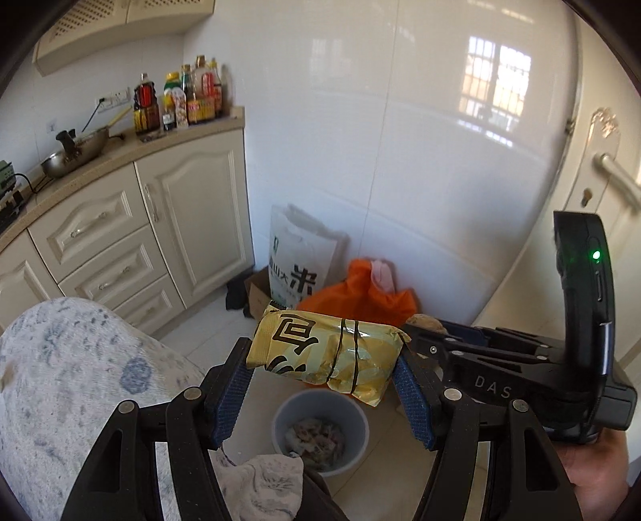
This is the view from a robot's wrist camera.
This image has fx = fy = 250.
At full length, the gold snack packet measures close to 6.4 cm.
